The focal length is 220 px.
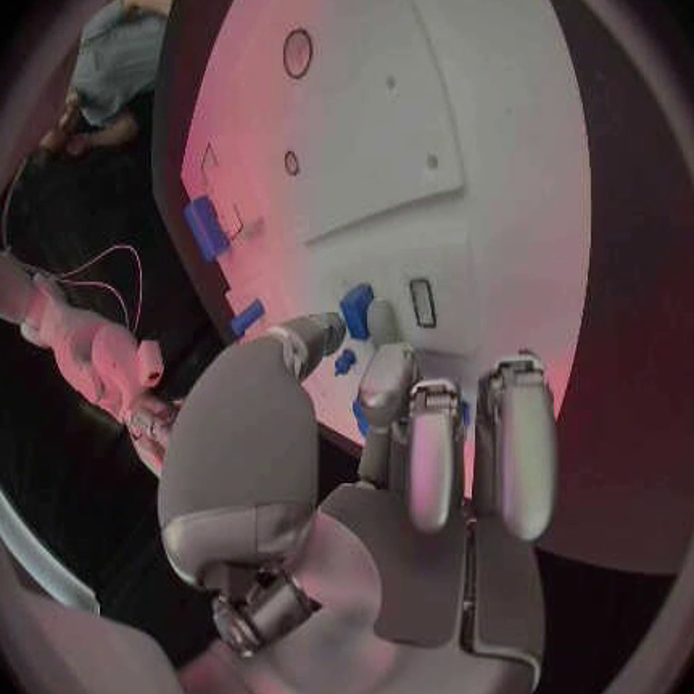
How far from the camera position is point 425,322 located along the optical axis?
11.2 centimetres

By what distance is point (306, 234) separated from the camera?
13.5 cm

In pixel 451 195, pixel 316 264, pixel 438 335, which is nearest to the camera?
pixel 451 195

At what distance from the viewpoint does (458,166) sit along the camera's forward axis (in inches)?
2.55

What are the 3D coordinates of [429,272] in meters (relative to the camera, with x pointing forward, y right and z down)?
(0.096, 0.038, -0.028)

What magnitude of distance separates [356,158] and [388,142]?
0.059ft

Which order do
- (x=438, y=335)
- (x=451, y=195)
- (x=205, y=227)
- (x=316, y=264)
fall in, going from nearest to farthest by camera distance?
(x=451, y=195)
(x=438, y=335)
(x=316, y=264)
(x=205, y=227)

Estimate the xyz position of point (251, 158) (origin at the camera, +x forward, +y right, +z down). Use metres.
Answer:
(0.129, -0.069, -0.111)

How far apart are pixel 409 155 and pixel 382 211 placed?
0.097 ft

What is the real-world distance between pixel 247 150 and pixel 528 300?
0.19 m

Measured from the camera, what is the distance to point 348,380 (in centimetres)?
21.9

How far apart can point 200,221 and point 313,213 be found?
169 millimetres

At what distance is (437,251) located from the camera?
0.09 metres

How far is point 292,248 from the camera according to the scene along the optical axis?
0.16 m

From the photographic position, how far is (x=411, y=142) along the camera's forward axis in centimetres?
7.0

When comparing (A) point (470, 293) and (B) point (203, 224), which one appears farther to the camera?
(B) point (203, 224)

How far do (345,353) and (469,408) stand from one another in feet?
0.34

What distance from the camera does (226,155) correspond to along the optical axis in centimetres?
14.1

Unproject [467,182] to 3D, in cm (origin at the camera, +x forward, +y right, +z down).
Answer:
(6.9, 4.7, -5.2)

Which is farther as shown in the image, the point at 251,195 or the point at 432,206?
the point at 251,195

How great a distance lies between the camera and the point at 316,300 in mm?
172

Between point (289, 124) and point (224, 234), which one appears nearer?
point (289, 124)

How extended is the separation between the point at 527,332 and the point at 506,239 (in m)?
0.04
